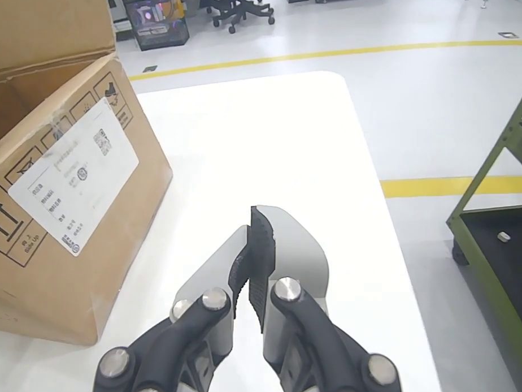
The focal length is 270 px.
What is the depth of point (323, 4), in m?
2.68
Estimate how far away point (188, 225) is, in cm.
32.3
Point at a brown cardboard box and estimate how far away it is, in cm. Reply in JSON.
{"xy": [22, 22], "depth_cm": 25.5}
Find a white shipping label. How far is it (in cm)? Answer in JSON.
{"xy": [69, 188], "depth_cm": 21.3}
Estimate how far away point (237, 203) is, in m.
0.33
